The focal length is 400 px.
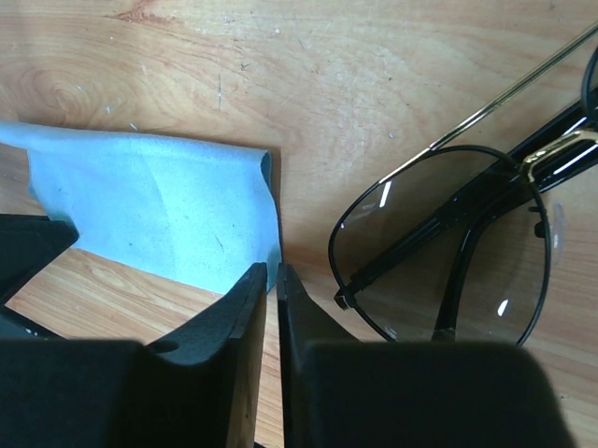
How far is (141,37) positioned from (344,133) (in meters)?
0.08

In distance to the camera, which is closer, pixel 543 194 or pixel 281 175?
pixel 543 194

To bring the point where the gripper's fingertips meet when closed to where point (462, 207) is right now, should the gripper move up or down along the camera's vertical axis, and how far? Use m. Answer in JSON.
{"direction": "up", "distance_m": 0.023}

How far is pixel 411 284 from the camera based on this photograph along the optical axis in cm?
12.9

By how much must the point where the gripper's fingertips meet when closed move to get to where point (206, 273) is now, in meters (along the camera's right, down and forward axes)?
(-0.029, 0.002, 0.021)

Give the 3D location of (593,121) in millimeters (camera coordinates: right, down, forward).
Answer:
(66, -23, 90)

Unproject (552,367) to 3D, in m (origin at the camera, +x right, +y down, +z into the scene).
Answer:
(0.075, 0.042, 0.120)

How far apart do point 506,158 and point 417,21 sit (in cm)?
4.1

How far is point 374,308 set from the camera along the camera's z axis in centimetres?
13.9

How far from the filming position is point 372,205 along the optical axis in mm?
125

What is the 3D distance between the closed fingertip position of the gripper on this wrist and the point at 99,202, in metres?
0.09

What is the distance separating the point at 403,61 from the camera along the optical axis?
4.09 inches

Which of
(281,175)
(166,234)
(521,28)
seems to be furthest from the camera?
(166,234)

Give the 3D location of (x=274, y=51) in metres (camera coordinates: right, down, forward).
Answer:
(-0.007, -0.051, 0.118)

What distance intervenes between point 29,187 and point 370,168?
0.604 feet

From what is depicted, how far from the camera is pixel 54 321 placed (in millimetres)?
266

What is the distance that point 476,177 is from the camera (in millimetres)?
107

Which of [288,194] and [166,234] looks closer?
[288,194]

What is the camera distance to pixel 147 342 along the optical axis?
22.0 cm

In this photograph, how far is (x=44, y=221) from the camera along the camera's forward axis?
19.2 centimetres

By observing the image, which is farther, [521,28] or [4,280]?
[4,280]

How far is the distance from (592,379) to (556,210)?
0.05 m

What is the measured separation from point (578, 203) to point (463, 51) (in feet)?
0.15

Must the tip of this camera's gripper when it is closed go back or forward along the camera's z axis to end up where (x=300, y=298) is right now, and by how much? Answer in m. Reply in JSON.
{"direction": "back", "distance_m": 0.043}

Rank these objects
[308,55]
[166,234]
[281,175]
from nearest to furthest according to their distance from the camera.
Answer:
1. [308,55]
2. [281,175]
3. [166,234]

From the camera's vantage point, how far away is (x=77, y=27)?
0.15 meters

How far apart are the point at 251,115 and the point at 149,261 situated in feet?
0.30
